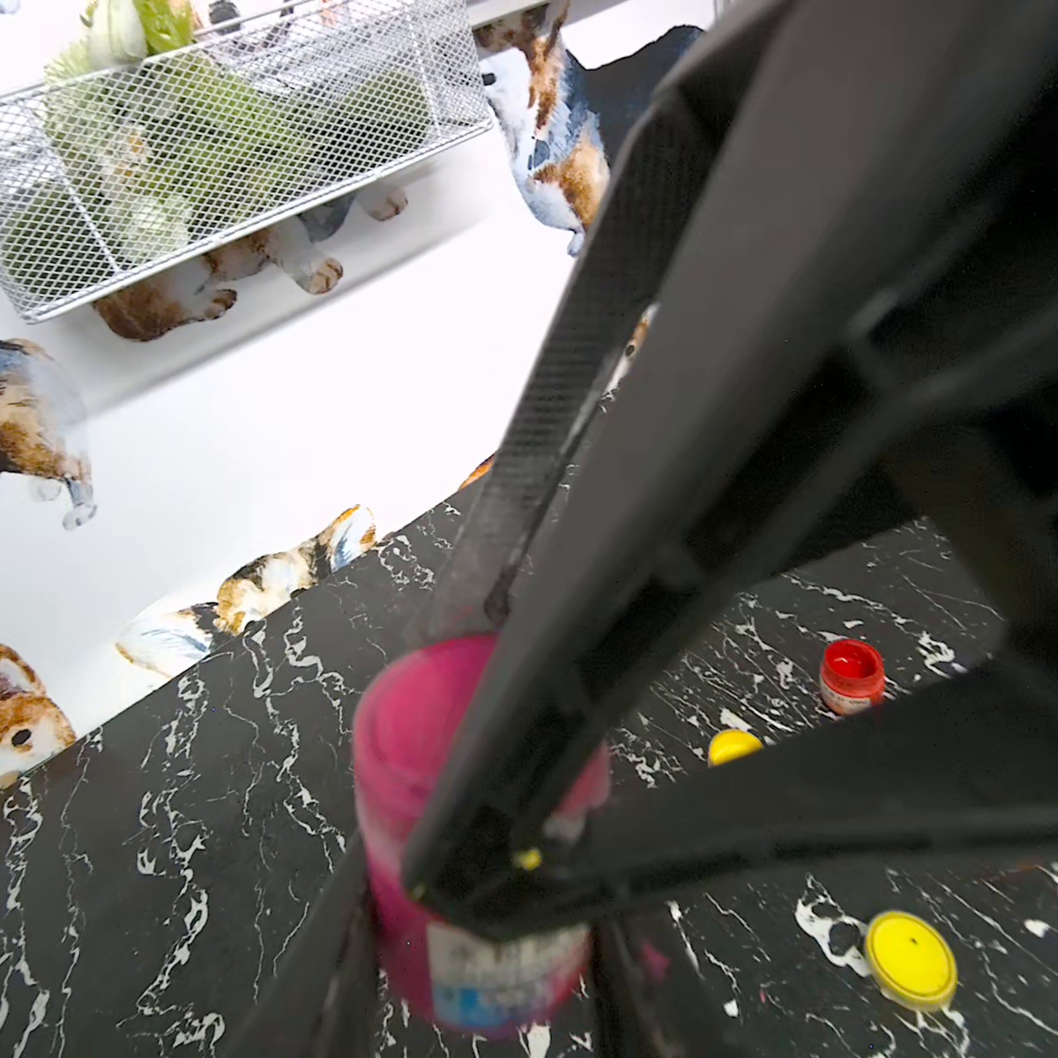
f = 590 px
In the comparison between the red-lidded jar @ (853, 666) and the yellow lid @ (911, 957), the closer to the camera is the yellow lid.
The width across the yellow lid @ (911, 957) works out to 1.4in.
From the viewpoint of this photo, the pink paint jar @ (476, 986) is 2.9in away.
